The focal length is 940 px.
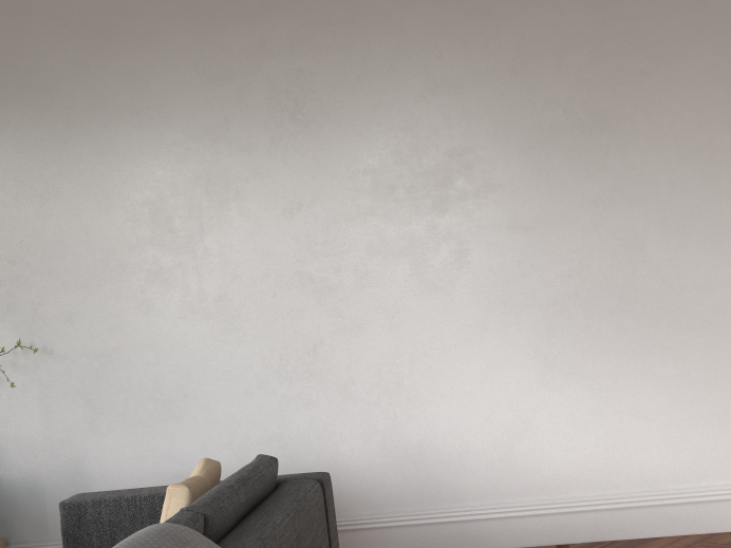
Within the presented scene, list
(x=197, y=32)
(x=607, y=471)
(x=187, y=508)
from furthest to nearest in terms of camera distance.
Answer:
(x=197, y=32), (x=607, y=471), (x=187, y=508)

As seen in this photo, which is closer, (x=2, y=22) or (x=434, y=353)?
(x=434, y=353)

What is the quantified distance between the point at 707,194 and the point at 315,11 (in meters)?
2.31

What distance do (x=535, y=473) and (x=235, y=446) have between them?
1.65 metres

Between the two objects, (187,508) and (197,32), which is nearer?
(187,508)

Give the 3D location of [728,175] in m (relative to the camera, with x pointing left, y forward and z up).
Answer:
(-1.87, 4.93, 0.50)

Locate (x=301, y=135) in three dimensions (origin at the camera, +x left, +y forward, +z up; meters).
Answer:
(0.35, 5.20, 0.76)

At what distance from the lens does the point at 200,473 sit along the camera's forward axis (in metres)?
3.57

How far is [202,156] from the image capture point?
526cm

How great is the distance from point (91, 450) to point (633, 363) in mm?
3048

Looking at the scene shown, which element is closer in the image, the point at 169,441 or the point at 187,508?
the point at 187,508

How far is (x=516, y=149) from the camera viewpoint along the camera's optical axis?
5.06 m

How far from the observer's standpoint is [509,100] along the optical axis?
5072mm

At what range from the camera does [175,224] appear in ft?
17.3

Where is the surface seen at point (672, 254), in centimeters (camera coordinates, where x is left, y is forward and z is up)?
(-159, 495, 10)

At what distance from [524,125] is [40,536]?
3.59 meters

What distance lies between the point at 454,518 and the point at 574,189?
6.14 ft

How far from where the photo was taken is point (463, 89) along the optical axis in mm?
5102

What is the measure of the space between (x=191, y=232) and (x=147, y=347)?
2.30 feet

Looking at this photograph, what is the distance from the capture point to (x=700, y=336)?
16.1ft

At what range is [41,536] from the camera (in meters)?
5.31

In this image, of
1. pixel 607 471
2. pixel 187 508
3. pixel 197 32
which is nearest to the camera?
pixel 187 508

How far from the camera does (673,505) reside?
4.89 m
